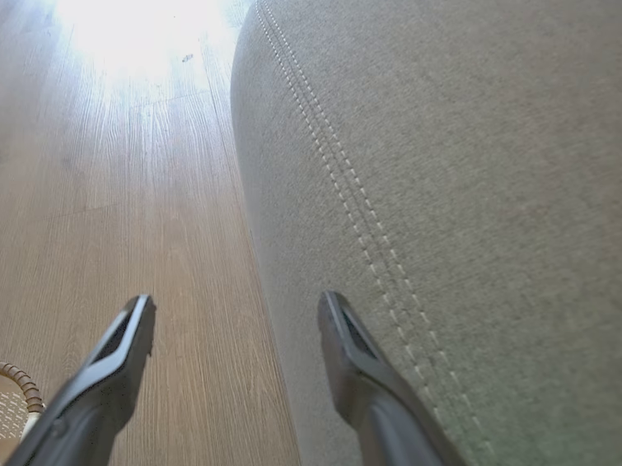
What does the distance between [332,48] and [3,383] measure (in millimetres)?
387

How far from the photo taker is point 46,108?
2.783 feet

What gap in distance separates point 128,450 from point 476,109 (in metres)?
0.438

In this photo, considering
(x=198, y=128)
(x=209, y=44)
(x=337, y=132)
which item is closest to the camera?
(x=337, y=132)

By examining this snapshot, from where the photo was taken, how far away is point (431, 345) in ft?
0.431

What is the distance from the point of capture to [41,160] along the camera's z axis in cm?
72.5

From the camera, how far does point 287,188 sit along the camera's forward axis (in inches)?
8.75

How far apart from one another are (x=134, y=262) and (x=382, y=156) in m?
0.481

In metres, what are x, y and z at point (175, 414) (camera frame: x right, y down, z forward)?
(-0.147, 0.199, 0.426)

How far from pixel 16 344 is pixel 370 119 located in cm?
53.7

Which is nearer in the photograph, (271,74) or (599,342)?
(599,342)

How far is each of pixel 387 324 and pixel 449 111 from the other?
0.090 metres

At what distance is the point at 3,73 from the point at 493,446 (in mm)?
1302

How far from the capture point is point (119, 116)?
0.812 m

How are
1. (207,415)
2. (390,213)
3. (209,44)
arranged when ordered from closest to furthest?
(390,213) → (207,415) → (209,44)

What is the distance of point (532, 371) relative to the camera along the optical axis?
0.117 metres

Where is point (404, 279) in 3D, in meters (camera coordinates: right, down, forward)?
(0.030, 0.016, 0.146)

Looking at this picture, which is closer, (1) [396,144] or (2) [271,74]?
(1) [396,144]

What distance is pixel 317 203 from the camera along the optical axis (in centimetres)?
19.1

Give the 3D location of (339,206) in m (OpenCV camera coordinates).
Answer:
(0.011, -0.011, 0.178)

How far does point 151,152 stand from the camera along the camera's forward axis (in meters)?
0.728

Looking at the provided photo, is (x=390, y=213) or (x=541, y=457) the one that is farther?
(x=390, y=213)

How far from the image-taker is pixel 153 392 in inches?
17.38
